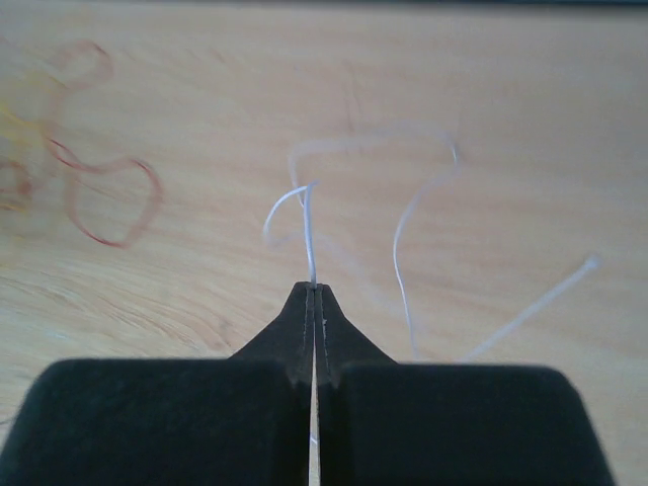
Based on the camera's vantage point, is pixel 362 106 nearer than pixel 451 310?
No

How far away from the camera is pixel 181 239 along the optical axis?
399 mm

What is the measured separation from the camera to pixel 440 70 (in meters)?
0.379

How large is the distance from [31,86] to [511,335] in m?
0.599

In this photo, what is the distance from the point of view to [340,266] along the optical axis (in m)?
0.358

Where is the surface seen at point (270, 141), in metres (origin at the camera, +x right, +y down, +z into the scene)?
(-0.042, -0.100, 0.402)

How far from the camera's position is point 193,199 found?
1.332 feet

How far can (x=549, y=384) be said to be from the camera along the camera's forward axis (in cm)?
3.1

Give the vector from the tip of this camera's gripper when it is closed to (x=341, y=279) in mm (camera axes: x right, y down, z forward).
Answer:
(32, 18, 206)

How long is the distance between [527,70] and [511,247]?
0.170 m

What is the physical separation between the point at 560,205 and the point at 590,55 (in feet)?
0.482

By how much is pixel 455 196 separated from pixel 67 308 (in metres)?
0.401

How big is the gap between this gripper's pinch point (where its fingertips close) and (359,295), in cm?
20.7

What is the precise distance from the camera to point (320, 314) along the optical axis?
0.353 feet

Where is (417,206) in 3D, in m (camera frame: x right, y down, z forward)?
(0.095, -0.030, 0.355)

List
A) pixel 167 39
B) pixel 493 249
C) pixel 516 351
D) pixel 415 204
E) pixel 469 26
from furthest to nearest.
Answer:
pixel 167 39 → pixel 469 26 → pixel 415 204 → pixel 493 249 → pixel 516 351

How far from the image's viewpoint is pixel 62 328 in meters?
0.405

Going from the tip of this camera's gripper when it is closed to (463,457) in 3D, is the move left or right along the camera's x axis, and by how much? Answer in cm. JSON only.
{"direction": "right", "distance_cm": 1.7}

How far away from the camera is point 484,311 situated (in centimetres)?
32.3

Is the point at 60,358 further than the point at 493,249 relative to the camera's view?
Yes

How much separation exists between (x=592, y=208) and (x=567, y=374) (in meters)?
0.139

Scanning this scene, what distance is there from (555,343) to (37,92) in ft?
2.024

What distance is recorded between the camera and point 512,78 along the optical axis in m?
0.361

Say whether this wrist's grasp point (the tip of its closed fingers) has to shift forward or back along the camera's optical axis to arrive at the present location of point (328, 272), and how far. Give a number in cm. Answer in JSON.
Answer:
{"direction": "forward", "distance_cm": 21.0}

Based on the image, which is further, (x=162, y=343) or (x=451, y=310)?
(x=162, y=343)

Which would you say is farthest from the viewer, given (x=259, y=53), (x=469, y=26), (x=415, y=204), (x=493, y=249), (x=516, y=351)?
(x=259, y=53)

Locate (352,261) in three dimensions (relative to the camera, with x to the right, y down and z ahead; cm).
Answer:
(3.6, 2.0, 35.7)
